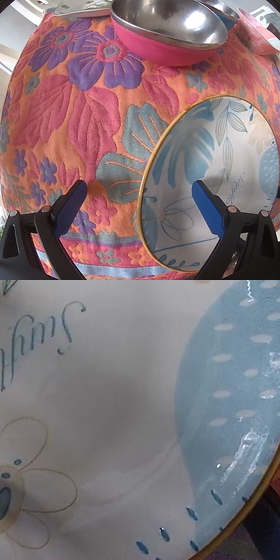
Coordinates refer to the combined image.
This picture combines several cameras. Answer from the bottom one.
depth of point x=144, y=473
A rough figure will do. Say it as you would aloud.
Answer:
eight inches
Estimate the camera's range to the floral plate @ x=93, y=325. A rough figure will do. Say it as you would aloud.
Answer:
eight inches
Find the distance between point x=185, y=481 and the camera. A rough figure will do. Say it as you would aloud.
Answer:
eight inches
